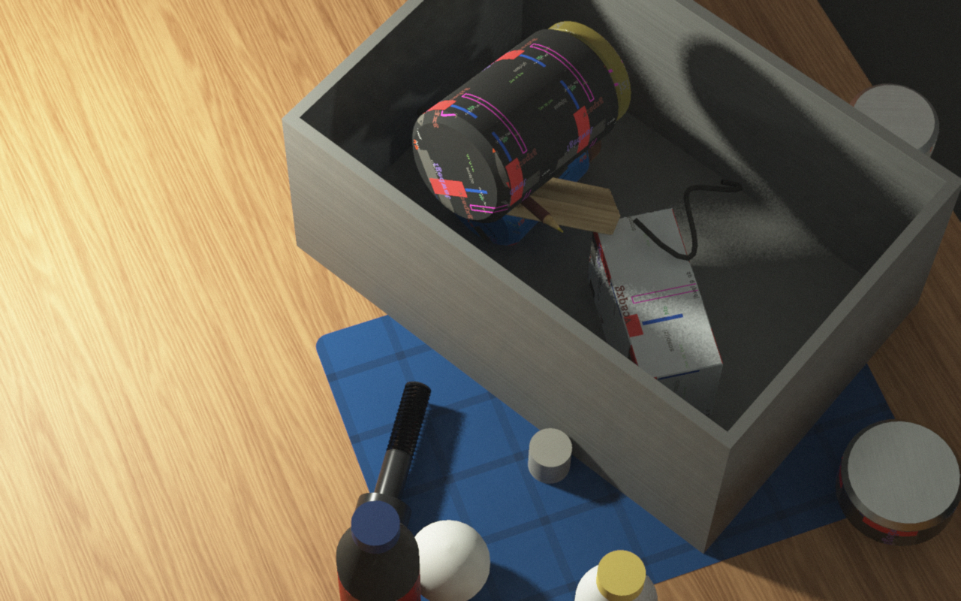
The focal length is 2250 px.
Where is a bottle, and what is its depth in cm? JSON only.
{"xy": [378, 557], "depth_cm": 139.1}
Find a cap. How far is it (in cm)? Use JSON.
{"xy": [549, 455], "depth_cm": 156.0}
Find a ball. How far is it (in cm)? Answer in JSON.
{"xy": [452, 561], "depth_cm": 149.2}
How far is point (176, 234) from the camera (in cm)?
167.5
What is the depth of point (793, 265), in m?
1.665
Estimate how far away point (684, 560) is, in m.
1.553
